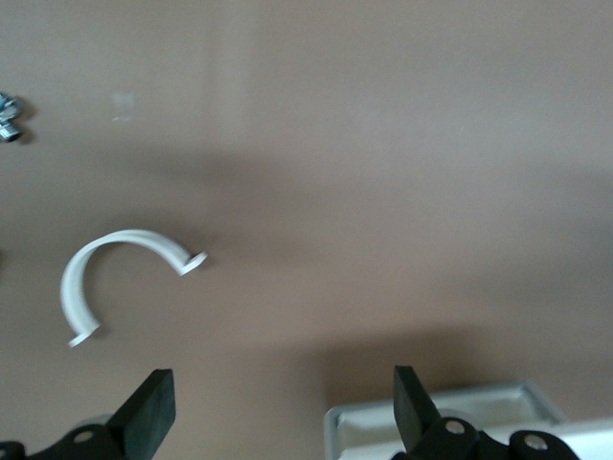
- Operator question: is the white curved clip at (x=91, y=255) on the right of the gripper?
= nope
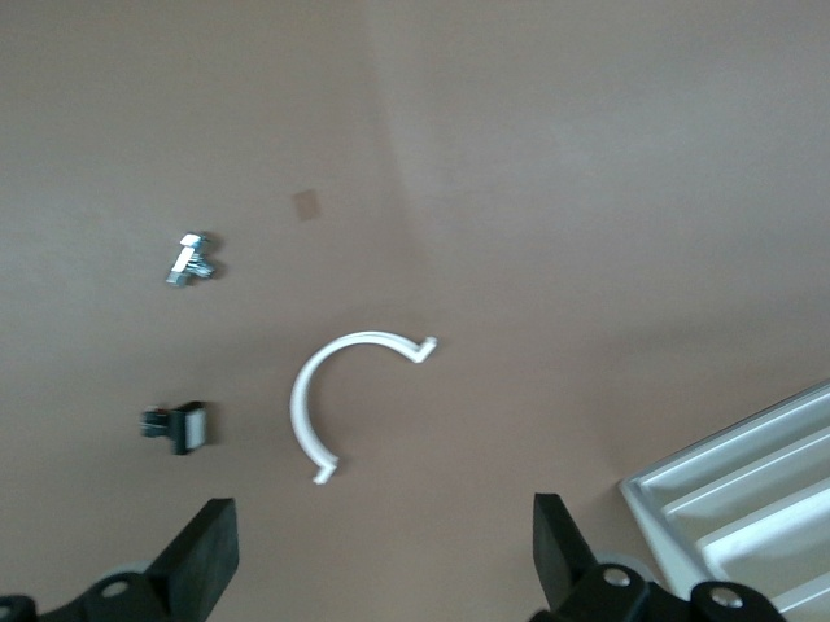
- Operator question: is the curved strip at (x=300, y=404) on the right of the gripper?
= nope
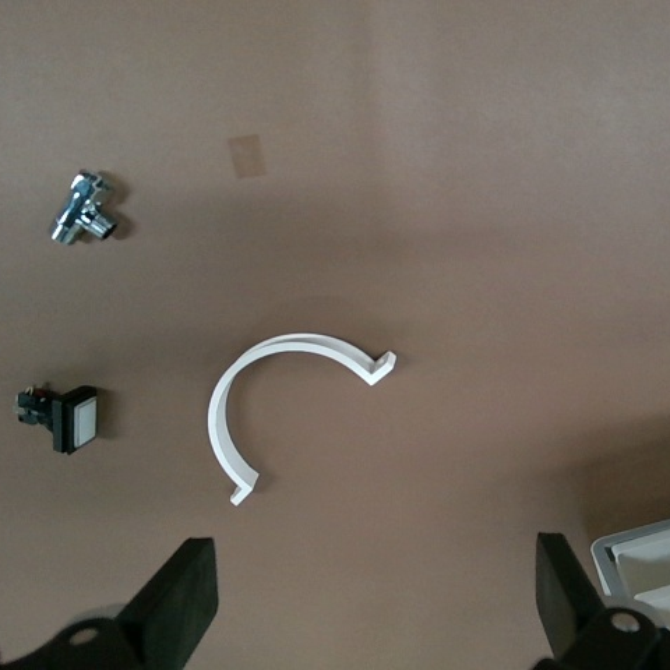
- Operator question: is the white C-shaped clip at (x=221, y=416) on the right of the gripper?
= nope
